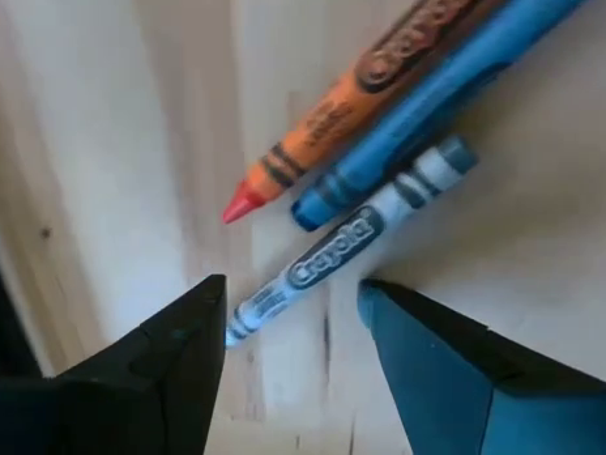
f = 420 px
1. When a scanner sweeps this picture from top to bottom, does it reach the grey-blue crayon at [438, 169] earlier than the blue crayon at [545, 3]?
No
2. Turn the image a quarter turn anticlockwise: which of the grey-blue crayon at [438, 169] or the blue crayon at [545, 3] is then nearer the left-hand edge?
The blue crayon
